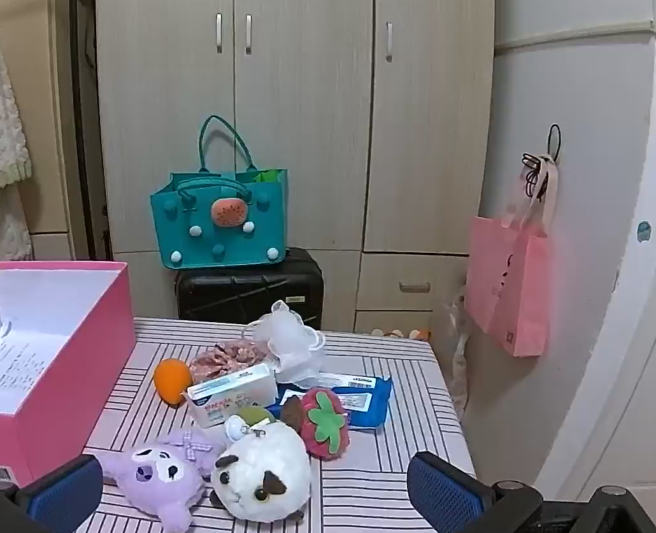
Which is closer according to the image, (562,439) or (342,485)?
(342,485)

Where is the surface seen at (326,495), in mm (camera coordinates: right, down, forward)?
(3, 192, 369)

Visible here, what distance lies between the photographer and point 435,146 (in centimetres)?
127.5

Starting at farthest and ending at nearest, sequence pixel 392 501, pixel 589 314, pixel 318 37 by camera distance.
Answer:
pixel 318 37 → pixel 589 314 → pixel 392 501

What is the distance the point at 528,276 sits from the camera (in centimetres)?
93.5

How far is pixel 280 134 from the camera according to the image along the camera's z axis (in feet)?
3.935

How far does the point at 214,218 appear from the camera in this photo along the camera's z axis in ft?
3.358

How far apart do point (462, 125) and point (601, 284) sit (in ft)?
2.121

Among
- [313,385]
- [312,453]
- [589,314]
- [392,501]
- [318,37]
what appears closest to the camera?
[392,501]

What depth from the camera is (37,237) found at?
128.6 cm

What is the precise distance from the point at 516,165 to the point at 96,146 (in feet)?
3.605

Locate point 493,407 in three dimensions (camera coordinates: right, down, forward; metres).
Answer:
(0.456, 0.358, 1.192)

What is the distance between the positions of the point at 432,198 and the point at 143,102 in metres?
0.816

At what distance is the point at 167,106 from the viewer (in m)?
1.121

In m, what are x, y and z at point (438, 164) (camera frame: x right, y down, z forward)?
(0.313, -0.291, 1.298)

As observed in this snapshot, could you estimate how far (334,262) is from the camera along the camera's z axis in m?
1.359

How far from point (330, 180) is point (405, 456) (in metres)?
0.941

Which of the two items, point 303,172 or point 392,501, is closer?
point 392,501

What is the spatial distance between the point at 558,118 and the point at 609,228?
1.029ft

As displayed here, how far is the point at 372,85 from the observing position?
3.898ft

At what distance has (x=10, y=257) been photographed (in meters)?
1.193

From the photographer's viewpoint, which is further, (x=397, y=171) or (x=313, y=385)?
(x=397, y=171)

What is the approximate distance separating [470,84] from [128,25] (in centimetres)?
90.4
